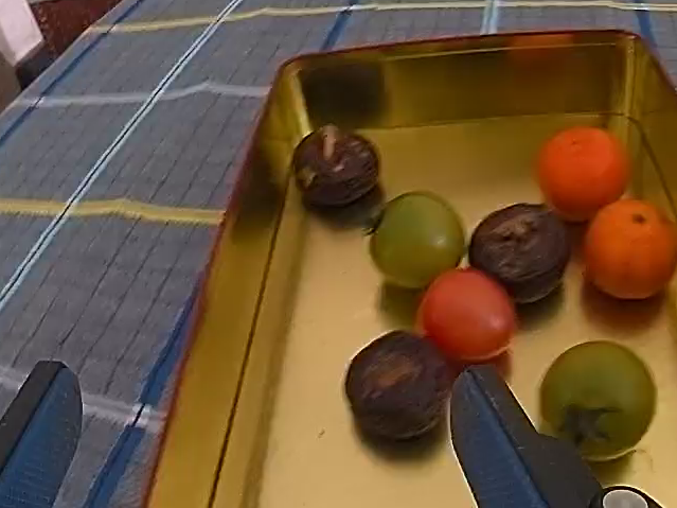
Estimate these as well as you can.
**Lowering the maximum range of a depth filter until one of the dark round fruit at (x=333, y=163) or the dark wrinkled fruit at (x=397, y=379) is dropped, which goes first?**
the dark round fruit

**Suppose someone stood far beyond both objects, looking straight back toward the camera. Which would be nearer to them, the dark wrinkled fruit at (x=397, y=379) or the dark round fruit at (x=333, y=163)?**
the dark round fruit

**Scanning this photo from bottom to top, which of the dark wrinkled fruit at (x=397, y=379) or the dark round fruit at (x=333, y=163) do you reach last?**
the dark round fruit

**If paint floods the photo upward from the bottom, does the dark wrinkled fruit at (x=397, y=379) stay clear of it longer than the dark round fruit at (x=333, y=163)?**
no

